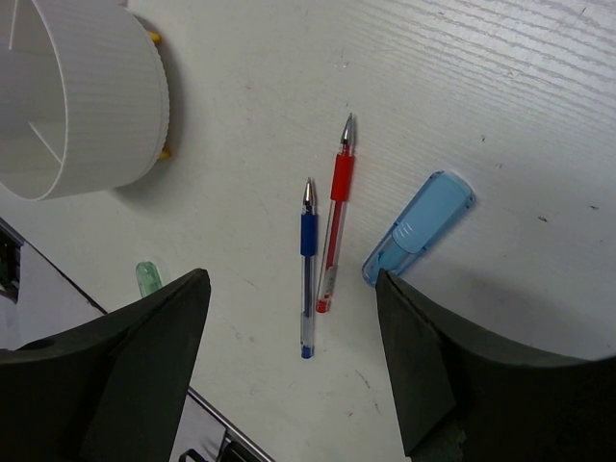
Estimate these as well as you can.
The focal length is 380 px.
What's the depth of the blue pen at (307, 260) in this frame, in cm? 26.9 cm
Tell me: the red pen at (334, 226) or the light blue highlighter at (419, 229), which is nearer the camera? the light blue highlighter
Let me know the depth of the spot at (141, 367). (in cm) 8.9 cm
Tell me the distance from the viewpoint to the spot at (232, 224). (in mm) 305 mm
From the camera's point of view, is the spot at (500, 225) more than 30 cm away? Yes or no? no
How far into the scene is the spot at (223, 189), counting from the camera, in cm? 29.9 cm
